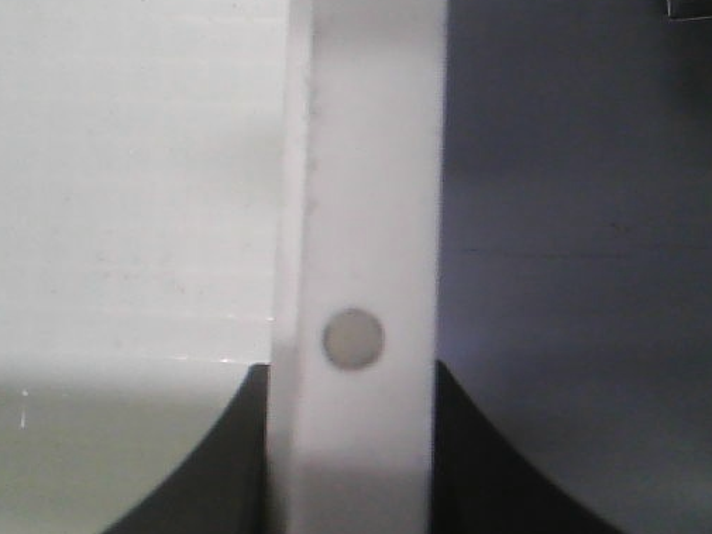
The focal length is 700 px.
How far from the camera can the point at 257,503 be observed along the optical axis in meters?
0.08

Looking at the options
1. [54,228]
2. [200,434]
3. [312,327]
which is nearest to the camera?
[312,327]

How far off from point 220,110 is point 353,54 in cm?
58.7

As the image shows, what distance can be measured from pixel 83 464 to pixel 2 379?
0.379 feet

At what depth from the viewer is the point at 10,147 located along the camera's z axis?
2.069 feet

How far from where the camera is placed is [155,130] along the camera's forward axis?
622 millimetres

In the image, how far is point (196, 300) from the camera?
0.57 meters

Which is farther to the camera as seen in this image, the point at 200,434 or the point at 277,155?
the point at 277,155

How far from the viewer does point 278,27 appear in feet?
2.16

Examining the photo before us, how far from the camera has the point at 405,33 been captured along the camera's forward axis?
77 millimetres

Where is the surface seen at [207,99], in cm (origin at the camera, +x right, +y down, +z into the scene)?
(-13.7, -15.5, 64.0)

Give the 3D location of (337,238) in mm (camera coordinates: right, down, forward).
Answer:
(-2, -3, 75)

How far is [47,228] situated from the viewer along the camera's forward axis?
0.59m

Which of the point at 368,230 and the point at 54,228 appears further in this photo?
the point at 54,228

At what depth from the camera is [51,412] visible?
53.7cm

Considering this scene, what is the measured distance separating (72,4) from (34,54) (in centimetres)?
6.4

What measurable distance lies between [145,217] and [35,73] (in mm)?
194

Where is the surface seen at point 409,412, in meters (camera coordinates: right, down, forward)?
(0.006, 0.015, 0.075)

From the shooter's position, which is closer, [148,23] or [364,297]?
[364,297]

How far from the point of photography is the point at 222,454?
90mm

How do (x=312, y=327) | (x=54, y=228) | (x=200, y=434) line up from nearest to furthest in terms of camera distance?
(x=312, y=327) < (x=200, y=434) < (x=54, y=228)
